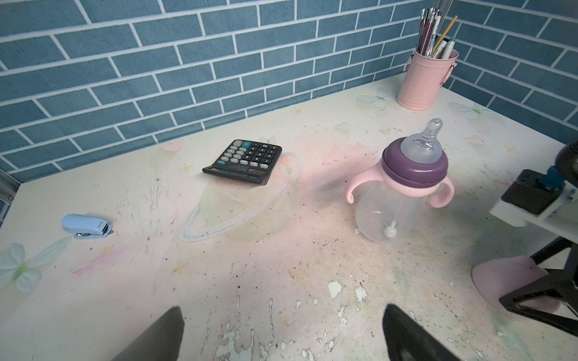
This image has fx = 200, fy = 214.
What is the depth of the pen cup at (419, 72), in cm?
48.6
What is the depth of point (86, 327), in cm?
25.6
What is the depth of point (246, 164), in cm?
40.3
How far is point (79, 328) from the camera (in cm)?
25.5
